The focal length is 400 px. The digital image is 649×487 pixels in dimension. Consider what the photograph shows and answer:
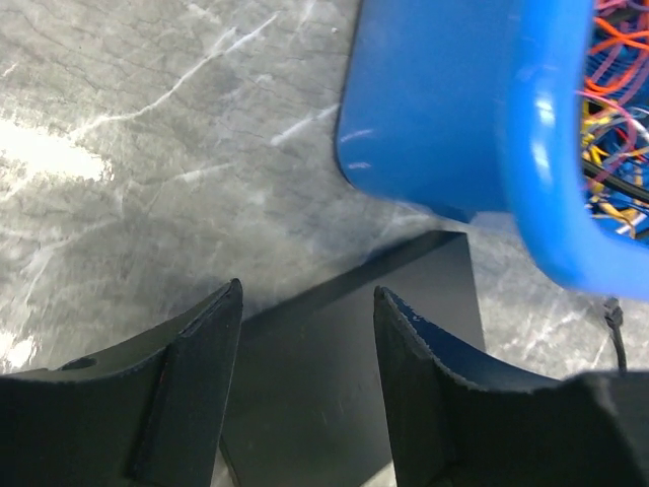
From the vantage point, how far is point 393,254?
0.22m

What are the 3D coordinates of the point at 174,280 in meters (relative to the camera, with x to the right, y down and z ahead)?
(-0.062, 0.014, 0.165)

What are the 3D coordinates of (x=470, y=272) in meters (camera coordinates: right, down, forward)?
(0.084, 0.015, 0.227)

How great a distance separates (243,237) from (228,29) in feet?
0.29

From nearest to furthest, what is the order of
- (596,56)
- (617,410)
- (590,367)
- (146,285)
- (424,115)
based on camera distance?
(617,410) < (424,115) < (146,285) < (596,56) < (590,367)

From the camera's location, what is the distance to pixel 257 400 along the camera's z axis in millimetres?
161

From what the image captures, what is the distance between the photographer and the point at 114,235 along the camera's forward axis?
0.15 metres

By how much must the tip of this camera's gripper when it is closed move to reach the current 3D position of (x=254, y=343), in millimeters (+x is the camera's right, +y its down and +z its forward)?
(-22, 21, 10)

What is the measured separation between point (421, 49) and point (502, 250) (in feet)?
0.61

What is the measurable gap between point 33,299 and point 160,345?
0.09 meters

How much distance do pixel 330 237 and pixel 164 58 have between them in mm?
108

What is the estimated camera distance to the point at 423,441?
77mm

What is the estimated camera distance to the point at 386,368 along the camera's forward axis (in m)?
0.12

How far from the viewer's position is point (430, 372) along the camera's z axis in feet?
0.24

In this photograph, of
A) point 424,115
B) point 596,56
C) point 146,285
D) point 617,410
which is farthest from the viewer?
point 596,56

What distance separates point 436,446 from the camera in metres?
0.07

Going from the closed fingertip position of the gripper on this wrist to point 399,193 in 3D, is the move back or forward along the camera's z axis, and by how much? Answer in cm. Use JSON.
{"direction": "forward", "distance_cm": 1.9}

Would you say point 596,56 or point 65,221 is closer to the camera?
point 65,221

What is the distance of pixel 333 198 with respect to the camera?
7.98 inches

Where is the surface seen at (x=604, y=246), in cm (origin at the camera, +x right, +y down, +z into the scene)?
(6.8, 0.0, 9.5)

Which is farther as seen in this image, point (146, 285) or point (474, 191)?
point (146, 285)

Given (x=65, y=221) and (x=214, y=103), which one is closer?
(x=65, y=221)

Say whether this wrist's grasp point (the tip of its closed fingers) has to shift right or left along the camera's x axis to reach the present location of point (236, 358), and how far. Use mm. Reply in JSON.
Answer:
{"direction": "left", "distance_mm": 28}

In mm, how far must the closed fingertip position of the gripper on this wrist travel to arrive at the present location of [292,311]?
33

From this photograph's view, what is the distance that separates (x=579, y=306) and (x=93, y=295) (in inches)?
14.89

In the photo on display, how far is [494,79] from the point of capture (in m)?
0.11

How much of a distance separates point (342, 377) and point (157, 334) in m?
0.11
